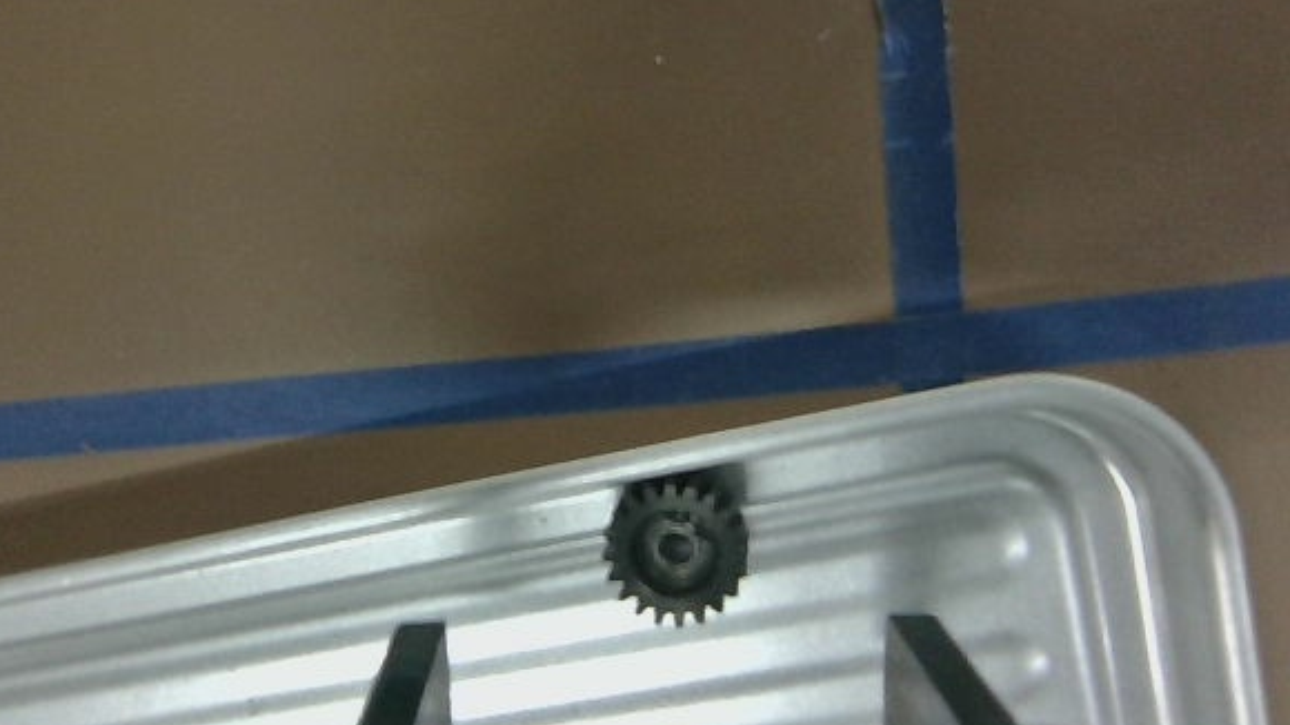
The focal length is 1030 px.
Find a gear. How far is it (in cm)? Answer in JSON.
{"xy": [679, 539], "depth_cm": 15.8}
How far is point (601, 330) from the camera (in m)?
0.16
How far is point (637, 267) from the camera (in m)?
0.16
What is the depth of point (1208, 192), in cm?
14.8
